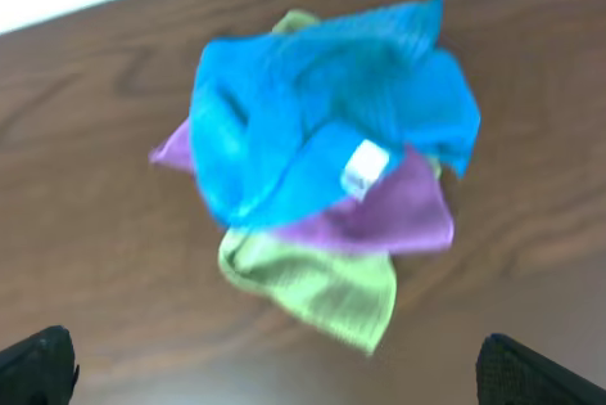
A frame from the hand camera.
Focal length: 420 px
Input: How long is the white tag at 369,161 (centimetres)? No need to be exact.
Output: 4 cm
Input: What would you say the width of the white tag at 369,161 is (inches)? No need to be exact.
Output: 1 in
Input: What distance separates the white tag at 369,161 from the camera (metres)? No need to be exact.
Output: 0.29 m
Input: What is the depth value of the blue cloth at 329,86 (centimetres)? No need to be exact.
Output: 31 cm
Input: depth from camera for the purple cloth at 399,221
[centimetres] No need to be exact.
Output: 31 cm
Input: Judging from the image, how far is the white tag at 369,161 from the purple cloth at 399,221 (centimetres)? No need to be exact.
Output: 5 cm
